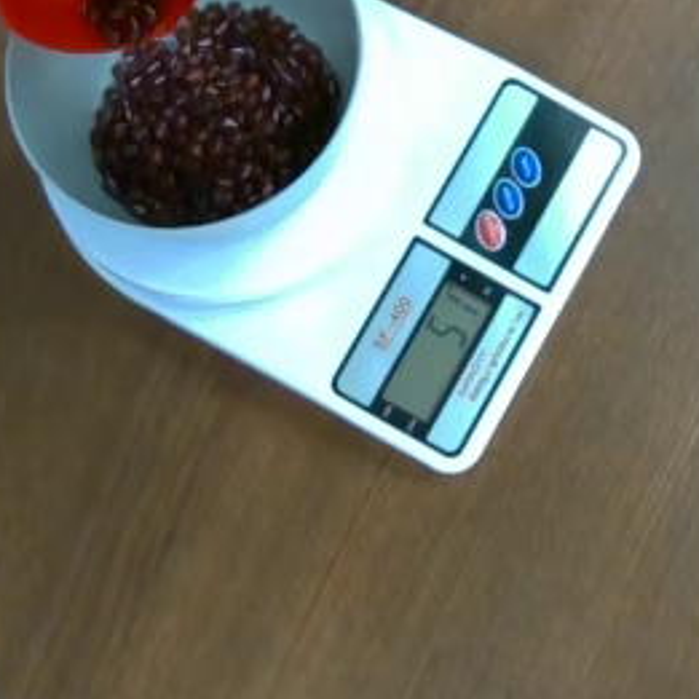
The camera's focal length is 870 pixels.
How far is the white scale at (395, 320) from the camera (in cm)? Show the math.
Physical size ~ 15.2 cm
Opposite edges: (242, 360), (428, 25)
Size in the image = sqrt((428 - 242)**2 + (360 - 25)**2) = 383 px
Distance = focal length * physical size / size in the image = 870 * 15.2 / 383 = 34.5 cm
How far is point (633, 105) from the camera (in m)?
0.359
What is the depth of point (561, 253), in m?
0.337
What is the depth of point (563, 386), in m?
0.346
